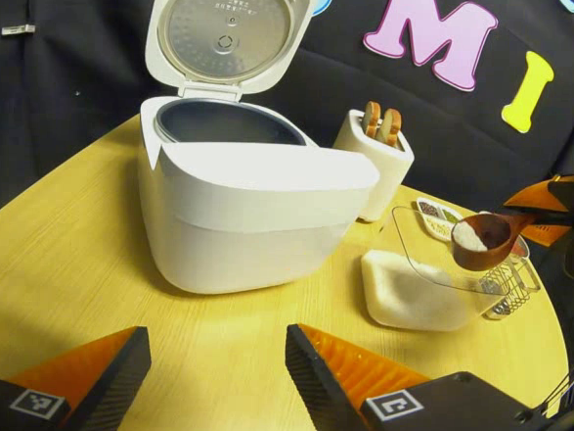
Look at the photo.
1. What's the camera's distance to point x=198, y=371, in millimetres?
Its depth is about 270 mm.
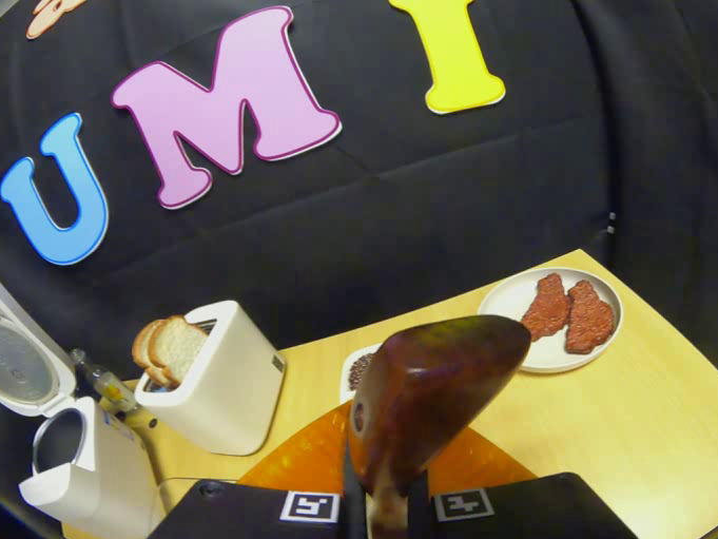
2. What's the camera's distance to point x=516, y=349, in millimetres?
Its depth is about 65 mm.
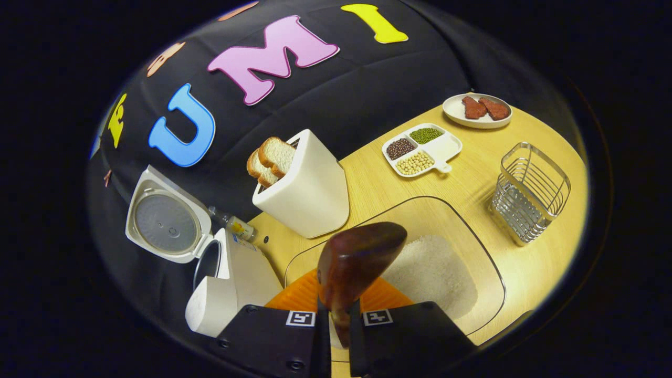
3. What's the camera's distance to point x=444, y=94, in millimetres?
Its depth is about 489 mm.
